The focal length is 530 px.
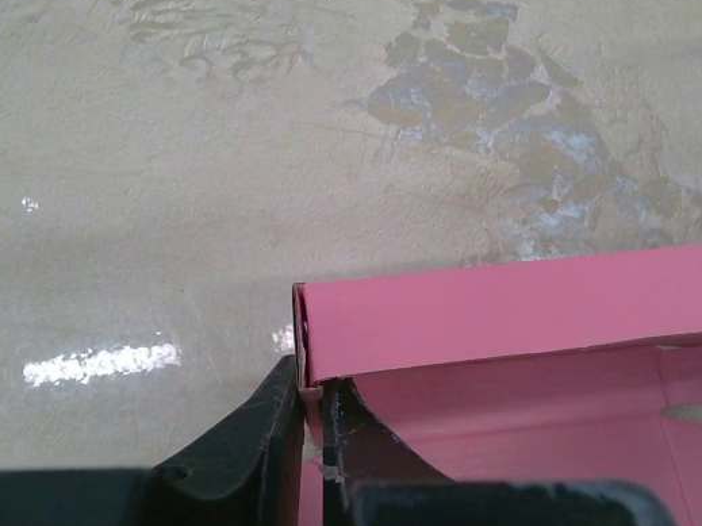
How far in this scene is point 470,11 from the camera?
0.796ft

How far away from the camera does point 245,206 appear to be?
0.662 ft

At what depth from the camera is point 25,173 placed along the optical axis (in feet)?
0.64

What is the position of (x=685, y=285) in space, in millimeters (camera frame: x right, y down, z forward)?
(74, 5, 117)

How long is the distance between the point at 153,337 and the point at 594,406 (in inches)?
6.18

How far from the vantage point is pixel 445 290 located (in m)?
0.12

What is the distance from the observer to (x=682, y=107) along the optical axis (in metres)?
0.24

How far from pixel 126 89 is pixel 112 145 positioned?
0.03m

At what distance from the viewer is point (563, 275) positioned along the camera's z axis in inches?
4.65

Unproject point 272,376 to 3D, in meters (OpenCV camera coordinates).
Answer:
(-0.019, 0.028, 0.128)

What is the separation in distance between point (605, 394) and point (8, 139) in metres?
0.24

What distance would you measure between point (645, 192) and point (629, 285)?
0.432 ft

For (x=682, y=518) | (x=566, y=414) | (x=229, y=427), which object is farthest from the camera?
(x=566, y=414)

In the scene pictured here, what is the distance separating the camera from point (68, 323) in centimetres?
18.1

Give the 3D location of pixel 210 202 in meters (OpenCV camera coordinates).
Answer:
(-0.053, -0.023, 0.201)

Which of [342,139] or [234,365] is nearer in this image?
[234,365]

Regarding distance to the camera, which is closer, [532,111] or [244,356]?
[244,356]

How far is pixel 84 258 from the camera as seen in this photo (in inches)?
7.41

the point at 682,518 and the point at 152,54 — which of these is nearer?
the point at 682,518

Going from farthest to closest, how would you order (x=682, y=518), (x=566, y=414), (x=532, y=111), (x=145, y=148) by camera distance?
(x=532, y=111)
(x=145, y=148)
(x=566, y=414)
(x=682, y=518)

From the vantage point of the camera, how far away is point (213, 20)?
8.83 inches

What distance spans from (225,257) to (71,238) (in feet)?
0.18

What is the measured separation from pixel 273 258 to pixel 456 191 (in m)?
0.08
